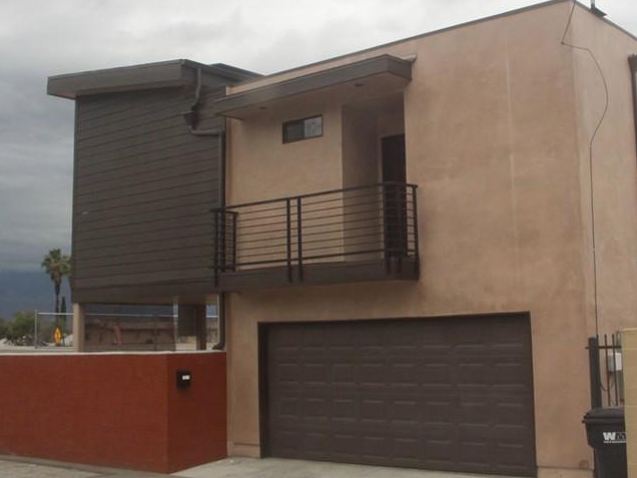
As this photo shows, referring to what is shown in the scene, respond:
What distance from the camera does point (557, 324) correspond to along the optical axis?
11.2 m

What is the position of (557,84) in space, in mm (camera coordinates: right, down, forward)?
(3248, -2097, 11450)

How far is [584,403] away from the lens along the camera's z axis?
426 inches

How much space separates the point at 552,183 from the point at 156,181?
7973 mm

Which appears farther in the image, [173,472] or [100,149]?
[100,149]

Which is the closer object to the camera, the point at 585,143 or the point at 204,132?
the point at 585,143

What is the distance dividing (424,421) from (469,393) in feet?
2.88

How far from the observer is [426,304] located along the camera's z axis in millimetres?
12565

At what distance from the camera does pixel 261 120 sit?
1515 centimetres

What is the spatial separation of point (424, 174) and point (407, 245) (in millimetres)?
1115

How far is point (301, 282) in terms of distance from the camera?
13399mm

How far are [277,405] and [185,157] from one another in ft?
16.0

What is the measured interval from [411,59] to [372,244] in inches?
117

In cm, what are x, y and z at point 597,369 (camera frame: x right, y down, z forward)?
(344, 161, 1051)

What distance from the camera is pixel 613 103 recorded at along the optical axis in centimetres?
1236

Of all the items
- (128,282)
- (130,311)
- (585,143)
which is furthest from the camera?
(130,311)

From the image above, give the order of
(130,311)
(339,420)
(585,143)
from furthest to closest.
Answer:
(130,311) → (339,420) → (585,143)

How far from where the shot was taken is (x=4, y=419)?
16.4 metres

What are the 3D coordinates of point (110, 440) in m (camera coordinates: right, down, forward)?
(-3.41, 3.30, 14.47)

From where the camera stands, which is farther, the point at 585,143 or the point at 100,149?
the point at 100,149

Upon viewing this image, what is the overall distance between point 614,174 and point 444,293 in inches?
117

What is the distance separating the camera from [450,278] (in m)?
12.3

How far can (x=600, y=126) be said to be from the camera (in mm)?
11849
